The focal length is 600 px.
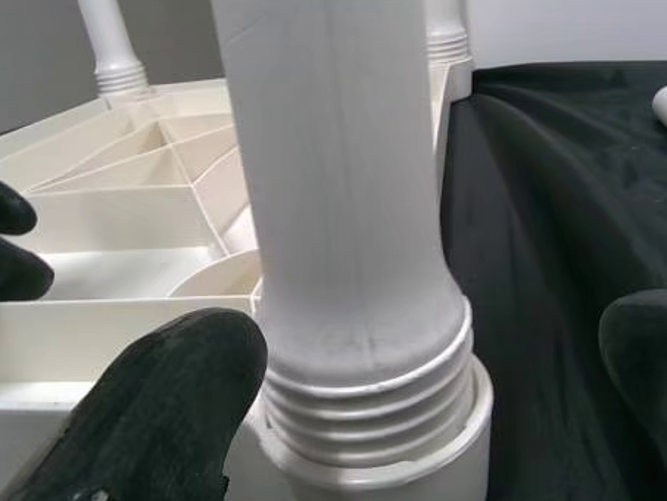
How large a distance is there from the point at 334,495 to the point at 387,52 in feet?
0.28

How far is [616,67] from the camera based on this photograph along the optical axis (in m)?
0.51

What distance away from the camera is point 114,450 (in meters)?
0.06

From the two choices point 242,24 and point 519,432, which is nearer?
point 242,24

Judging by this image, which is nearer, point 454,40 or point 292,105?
point 292,105

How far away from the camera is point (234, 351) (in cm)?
9.0

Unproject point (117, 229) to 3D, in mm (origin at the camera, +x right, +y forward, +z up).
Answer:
(-109, 312, 11)

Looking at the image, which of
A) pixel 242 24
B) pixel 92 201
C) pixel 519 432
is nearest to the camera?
pixel 242 24

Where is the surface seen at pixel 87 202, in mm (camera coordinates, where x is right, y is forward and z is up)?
(-122, 307, 24)

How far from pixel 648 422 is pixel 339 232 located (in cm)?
5.8

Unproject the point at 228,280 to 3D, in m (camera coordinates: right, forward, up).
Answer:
(-0.035, 0.207, -0.010)

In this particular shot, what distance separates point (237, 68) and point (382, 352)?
5.5 cm

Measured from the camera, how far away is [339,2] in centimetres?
9.3

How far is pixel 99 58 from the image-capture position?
57.3 cm

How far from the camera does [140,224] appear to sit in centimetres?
30.8

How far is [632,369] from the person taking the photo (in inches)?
3.52

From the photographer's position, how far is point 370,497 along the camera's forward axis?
0.383ft

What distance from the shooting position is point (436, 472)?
11.8 cm

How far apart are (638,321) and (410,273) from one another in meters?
0.04

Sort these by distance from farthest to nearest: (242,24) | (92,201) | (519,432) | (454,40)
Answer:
(454,40) → (92,201) → (519,432) → (242,24)

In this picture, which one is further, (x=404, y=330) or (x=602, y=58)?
(x=602, y=58)

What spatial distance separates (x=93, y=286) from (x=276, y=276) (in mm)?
204
